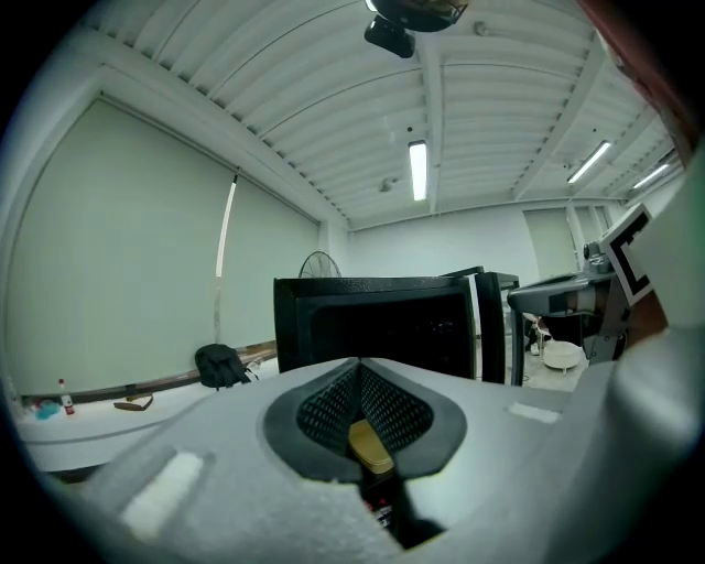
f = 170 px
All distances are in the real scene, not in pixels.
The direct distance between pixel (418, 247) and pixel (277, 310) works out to 3.50 meters.
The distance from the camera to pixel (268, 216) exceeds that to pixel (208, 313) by 0.73 meters.
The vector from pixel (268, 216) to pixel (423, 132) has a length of 2.18 meters.
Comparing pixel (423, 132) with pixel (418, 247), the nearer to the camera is pixel (423, 132).
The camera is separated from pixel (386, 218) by 3.40 meters.
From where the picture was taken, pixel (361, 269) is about 3.55 meters away.
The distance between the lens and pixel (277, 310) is 0.15 meters.
